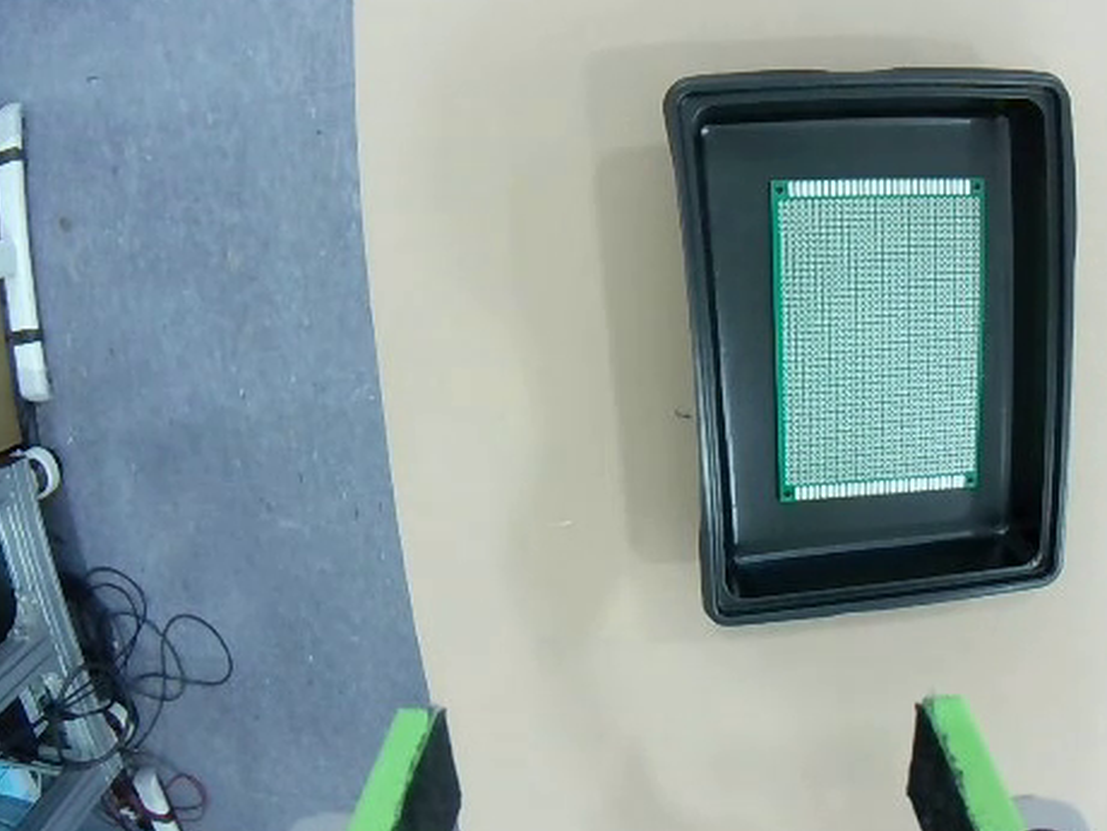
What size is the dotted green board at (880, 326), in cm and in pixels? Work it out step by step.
Real size: about 11.9 cm
Endpoints: (877, 178), (885, 493)
Size in pixels = sqrt((885 - 877)^2 + (493 - 178)^2) = 315 px
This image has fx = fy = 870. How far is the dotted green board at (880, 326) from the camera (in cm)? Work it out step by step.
Distance = focal length * real size / size in pixels = 870 * 11.9 / 315 = 32.9 cm
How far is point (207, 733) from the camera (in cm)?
139.4
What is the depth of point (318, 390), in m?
1.198
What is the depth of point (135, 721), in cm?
136.4
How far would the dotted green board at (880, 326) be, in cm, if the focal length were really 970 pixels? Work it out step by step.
Distance = focal length * real size / size in pixels = 970 * 11.9 / 315 = 36.6 cm
